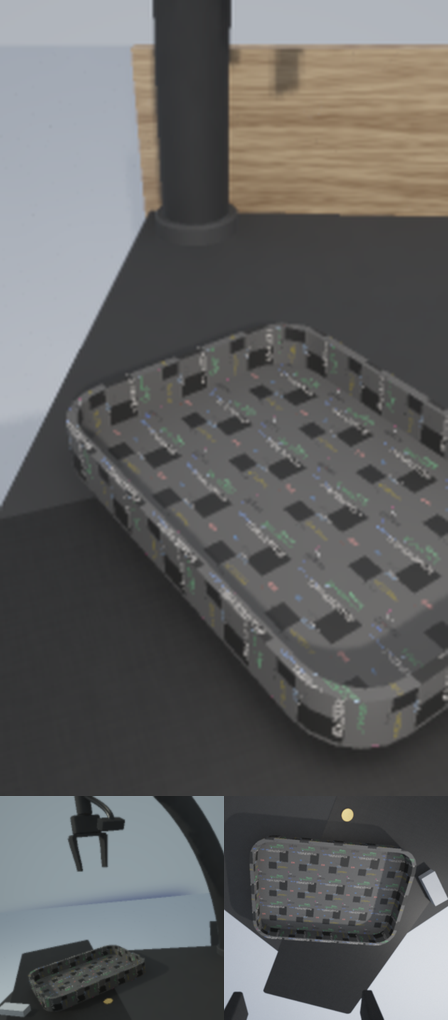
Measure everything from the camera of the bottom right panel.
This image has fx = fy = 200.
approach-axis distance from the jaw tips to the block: 309 millimetres
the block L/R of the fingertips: right
